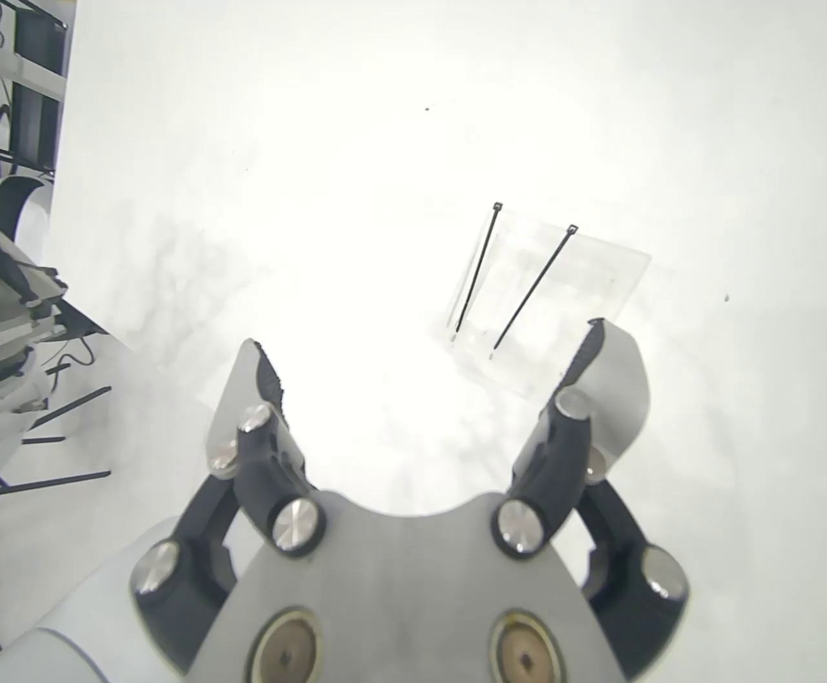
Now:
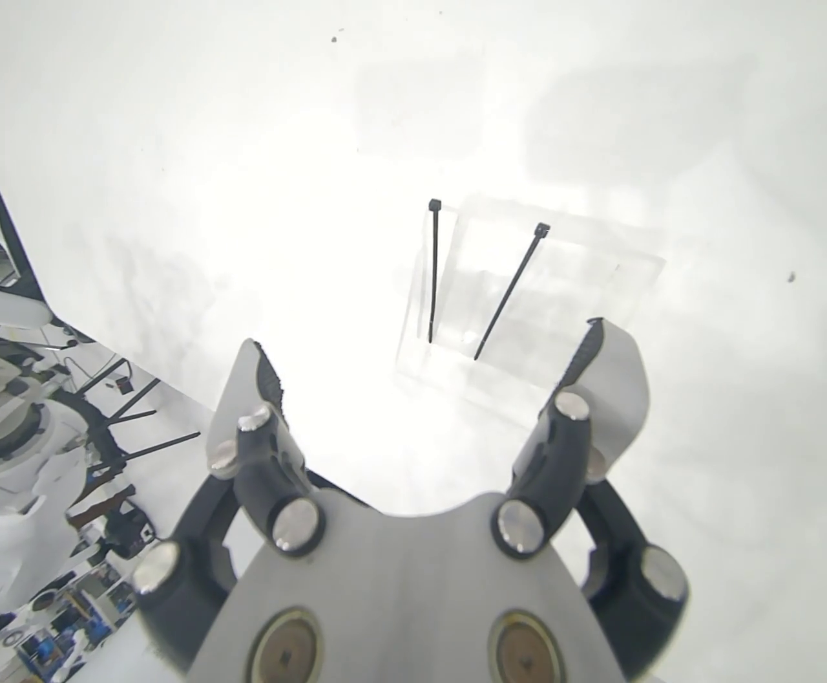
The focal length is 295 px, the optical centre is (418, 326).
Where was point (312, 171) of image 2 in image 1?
[385, 187]
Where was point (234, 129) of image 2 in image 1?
[326, 150]
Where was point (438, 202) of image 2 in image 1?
[500, 204]
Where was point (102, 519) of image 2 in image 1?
out of view
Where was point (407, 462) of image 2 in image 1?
[408, 458]
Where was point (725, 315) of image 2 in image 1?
[690, 325]
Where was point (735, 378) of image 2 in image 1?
[700, 375]
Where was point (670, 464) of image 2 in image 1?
[654, 456]
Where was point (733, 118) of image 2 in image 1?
[688, 193]
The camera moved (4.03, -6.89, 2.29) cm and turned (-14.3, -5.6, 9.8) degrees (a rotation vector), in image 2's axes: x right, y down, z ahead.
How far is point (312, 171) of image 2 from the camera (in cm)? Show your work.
Match in image 1: (385, 187)
Lens distortion: small
Without the rotation = (385, 187) rotated by (14.3, 5.6, -9.8) degrees = (377, 92)
Parallax in y = 92 - 171 = -79 px
Pixels from centre = 92 - 326 = -234 px
Depth = (focal length * move down - pixels from centre * move ahead) / parallax = (295 * (-6.89) - (-234) * 2.29) / (-79) = (-2032.55 - (-535.86)) / (-79) = -1496.69 / (-79) = 18.9 cm
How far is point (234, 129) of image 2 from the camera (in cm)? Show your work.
Match in image 1: (326, 150)
Lens distortion: small
Without the rotation = (326, 150) rotated by (14.3, 5.6, -9.8) degrees = (302, 60)
Parallax in y = 60 - 129 = -69 px
Pixels from centre = 60 - 326 = -266 px
Depth = (focal length * move down - pixels from centre * move ahead) / parallax = (295 * (-6.89) - (-266) * 2.29) / (-69) = (-2032.55 - (-609.14)) / (-69) = -1423.41 / (-69) = 20.6 cm
